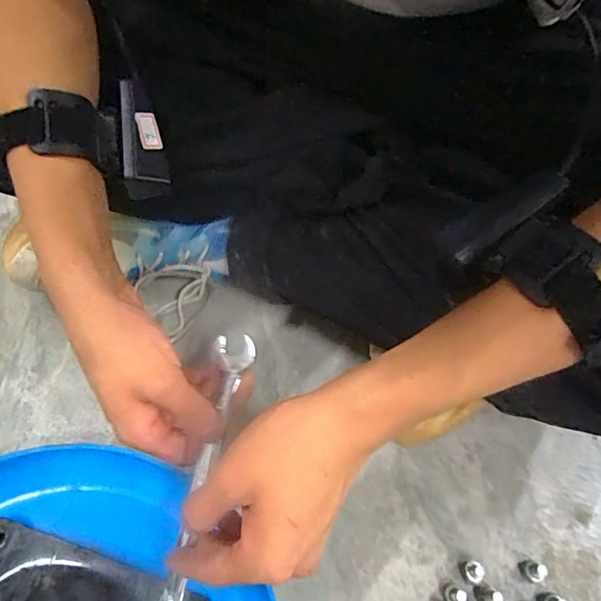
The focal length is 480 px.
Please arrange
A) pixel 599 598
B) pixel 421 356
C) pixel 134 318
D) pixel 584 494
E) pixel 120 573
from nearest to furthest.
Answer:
1. pixel 421 356
2. pixel 134 318
3. pixel 120 573
4. pixel 599 598
5. pixel 584 494

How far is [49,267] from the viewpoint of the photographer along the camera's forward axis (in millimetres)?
252

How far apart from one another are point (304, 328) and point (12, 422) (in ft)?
0.828

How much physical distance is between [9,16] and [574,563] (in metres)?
0.514

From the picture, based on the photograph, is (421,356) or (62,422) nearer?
(421,356)

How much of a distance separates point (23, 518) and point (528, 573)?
357 millimetres

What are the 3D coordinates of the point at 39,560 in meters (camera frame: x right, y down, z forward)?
(-0.169, 0.169, 0.295)

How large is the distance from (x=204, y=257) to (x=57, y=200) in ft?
0.508

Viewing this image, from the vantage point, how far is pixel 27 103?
0.257 metres

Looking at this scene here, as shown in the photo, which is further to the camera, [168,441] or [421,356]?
[168,441]

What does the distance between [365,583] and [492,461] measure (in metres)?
0.140

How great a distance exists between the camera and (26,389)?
1.227 feet

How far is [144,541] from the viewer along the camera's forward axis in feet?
1.046

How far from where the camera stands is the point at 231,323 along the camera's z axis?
0.426 metres

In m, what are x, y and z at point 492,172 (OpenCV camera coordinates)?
(0.122, -0.081, 0.313)

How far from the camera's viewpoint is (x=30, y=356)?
0.389 m

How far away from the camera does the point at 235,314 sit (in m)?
0.431

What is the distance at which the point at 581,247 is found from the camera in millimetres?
215

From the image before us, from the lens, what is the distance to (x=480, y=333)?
0.723ft

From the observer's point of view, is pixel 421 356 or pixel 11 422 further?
pixel 11 422

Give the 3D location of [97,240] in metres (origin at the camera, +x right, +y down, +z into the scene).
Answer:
(-0.115, -0.034, 0.264)

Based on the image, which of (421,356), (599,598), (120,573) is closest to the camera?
(421,356)

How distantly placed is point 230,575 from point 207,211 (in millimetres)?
264
